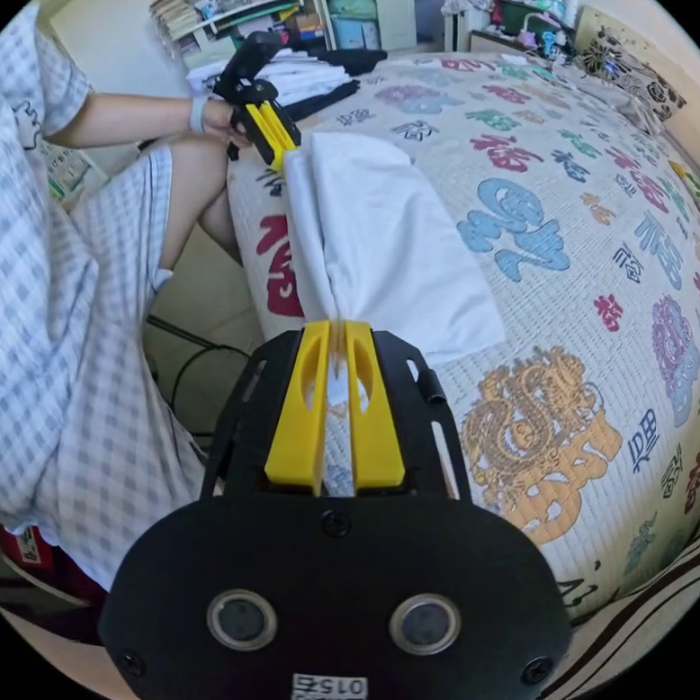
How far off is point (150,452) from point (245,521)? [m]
0.173
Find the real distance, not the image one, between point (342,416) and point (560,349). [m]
0.206
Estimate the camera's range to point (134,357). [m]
0.193
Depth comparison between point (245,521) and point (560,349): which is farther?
point (560,349)
